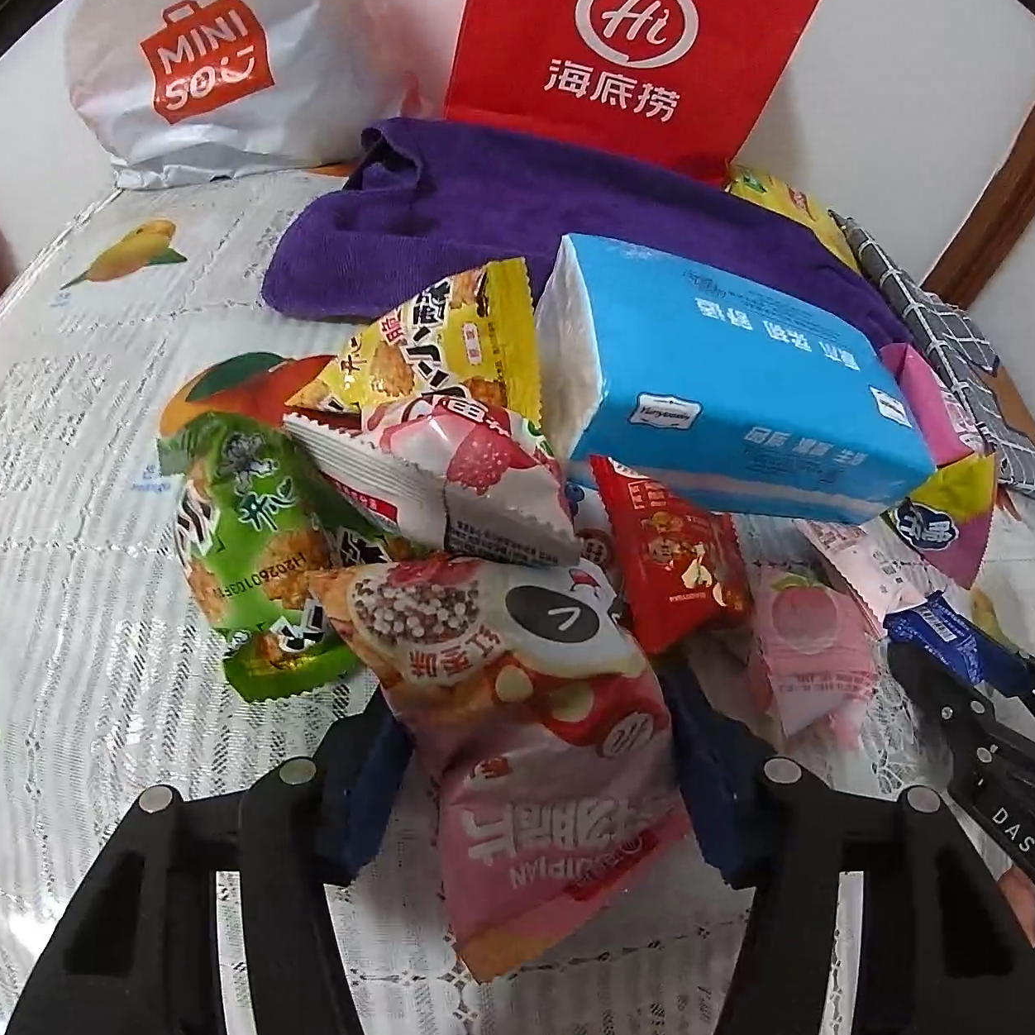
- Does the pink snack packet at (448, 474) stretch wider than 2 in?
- No.
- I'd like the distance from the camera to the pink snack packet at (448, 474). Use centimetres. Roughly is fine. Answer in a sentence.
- From the lens, the pink snack packet at (448, 474) is about 9 cm away.
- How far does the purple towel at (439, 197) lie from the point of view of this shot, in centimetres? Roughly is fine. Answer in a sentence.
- Measured from the camera, the purple towel at (439, 197) is 26 cm away.
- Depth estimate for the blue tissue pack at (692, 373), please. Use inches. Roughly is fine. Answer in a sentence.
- In this image, the depth of the blue tissue pack at (692, 373) is roughly 5 in.
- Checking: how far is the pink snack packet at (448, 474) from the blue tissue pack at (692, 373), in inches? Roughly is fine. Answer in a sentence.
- A string stretched from the pink snack packet at (448, 474) to the blue tissue pack at (692, 373) would measure 3 in.
